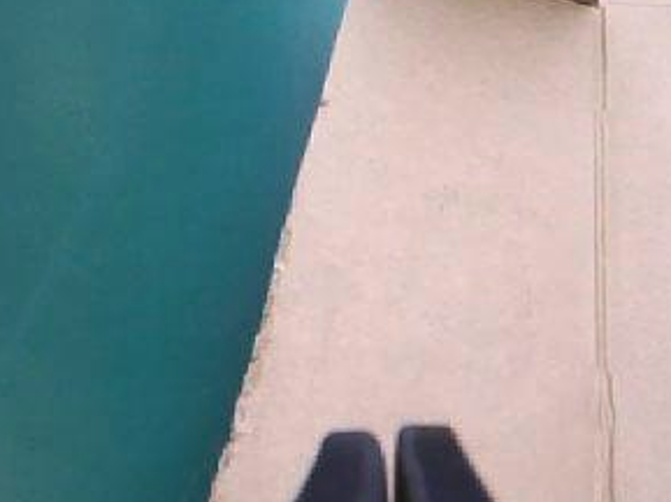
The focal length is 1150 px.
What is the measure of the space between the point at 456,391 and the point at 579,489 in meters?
0.04

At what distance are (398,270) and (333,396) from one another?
0.05 m

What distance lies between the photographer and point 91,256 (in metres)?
0.38

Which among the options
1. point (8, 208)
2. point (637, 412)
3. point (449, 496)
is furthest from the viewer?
point (8, 208)

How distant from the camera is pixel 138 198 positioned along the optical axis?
0.40m

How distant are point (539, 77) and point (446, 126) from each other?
48 mm

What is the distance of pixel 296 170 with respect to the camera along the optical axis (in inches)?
15.76

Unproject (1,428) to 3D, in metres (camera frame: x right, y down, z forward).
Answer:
(-0.095, 0.050, 0.334)

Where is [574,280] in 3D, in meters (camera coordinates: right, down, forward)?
(0.073, 0.009, 0.346)

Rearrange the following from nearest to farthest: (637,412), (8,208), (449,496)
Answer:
(449,496) < (637,412) < (8,208)

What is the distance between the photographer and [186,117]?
1.399 ft

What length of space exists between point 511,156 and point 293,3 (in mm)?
140

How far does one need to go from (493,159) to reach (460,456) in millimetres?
281

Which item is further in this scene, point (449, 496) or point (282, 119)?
point (282, 119)

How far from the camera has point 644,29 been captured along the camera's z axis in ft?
1.44

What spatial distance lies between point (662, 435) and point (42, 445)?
17.1cm

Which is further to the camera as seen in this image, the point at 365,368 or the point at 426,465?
the point at 365,368

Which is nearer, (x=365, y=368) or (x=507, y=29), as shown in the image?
(x=365, y=368)

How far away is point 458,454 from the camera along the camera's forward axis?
0.11 metres

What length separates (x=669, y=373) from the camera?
1.061 ft

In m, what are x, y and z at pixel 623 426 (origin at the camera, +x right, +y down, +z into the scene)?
(0.078, 0.048, 0.312)

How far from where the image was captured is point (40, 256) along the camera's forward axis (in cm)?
38.1

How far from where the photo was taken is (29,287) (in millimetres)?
372
